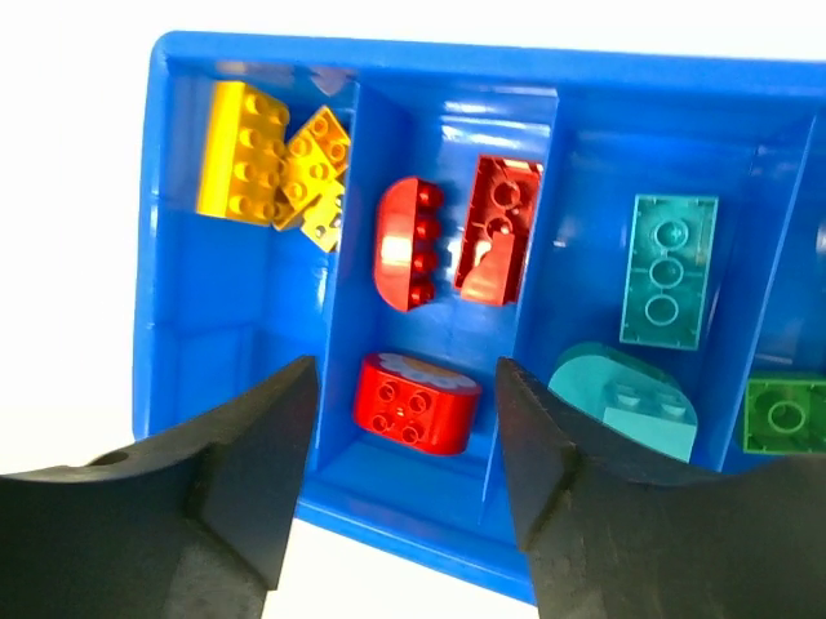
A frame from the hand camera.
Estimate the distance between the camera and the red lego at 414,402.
23.8 centimeters
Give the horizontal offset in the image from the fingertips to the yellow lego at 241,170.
8.1 centimeters to the left
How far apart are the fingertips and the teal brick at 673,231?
13.6 centimeters
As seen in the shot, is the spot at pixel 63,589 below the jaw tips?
yes
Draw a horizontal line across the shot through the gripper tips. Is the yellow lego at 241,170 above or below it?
above
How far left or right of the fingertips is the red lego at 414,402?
0.1 centimeters to the right
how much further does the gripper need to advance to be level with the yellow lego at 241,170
12.0 centimeters
